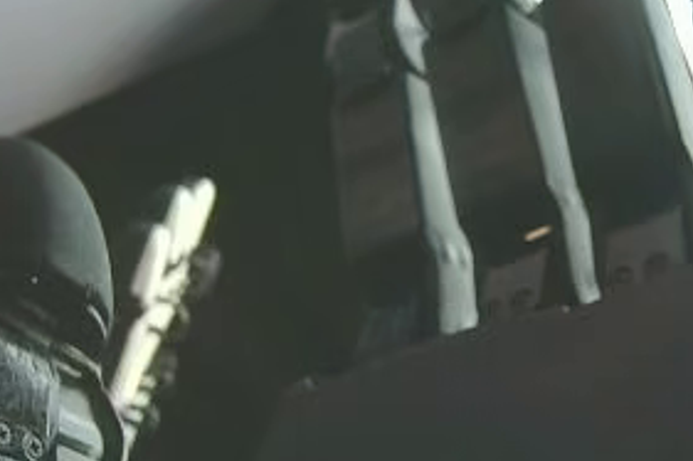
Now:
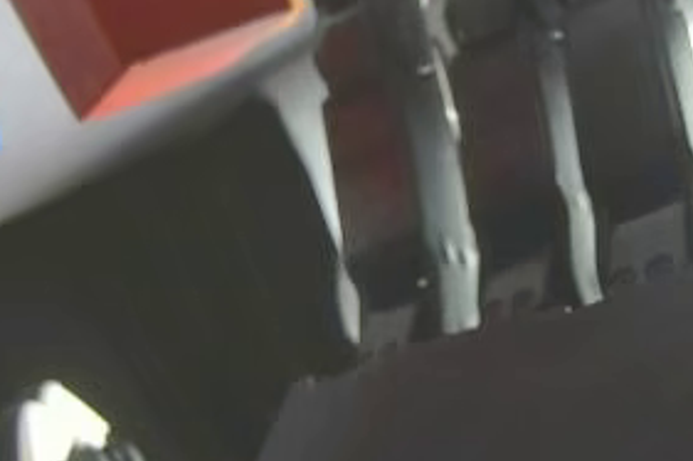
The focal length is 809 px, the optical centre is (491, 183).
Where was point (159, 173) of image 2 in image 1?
[215, 65]
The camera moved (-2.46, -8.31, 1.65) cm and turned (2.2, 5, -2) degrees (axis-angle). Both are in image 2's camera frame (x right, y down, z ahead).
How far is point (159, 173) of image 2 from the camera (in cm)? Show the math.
Match in image 1: (215, 65)
Lens distortion: small
Without the rotation = (215, 65) rotated by (-2.2, -5, 2) degrees = (139, 82)
Shift in y = 82 - 173 = -91 px
Pixels from centre = 82 - 183 = -101 px
Depth = (focal length · move down - pixels from centre · move ahead) / shift = (809 · (-8.31) - (-101) · 1.65) / (-91) = (-6722.79 - (-166.65)) / (-91) = -6556.14 / (-91) = 72.0 cm
